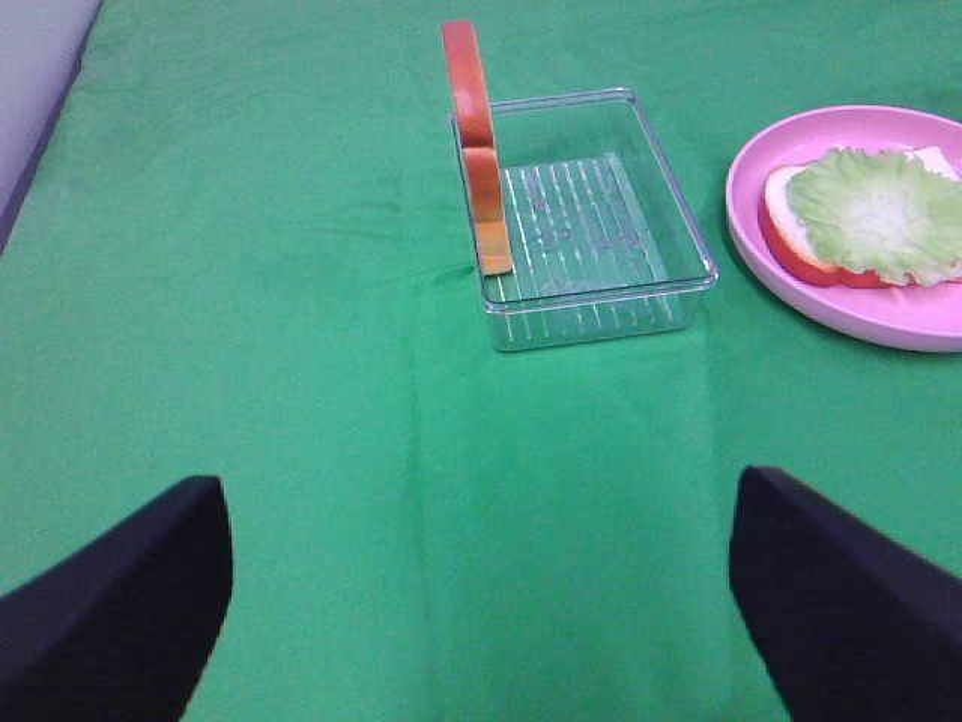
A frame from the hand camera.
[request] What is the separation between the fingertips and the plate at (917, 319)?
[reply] Looks like 41.2 centimetres.
